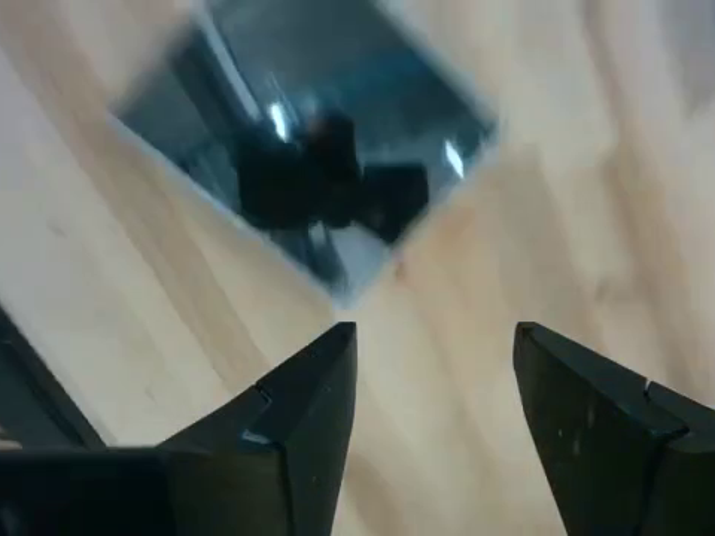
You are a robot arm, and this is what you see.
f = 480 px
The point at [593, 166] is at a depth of 25.9 cm.
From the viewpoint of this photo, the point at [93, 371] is 23.6 cm away.
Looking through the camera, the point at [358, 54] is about 23.0 cm away.
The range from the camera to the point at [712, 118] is 25.7 cm.
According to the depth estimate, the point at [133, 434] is 24.5 cm from the camera.
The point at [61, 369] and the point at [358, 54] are 20.3 cm apart.
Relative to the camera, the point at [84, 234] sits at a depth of 23.2 cm.
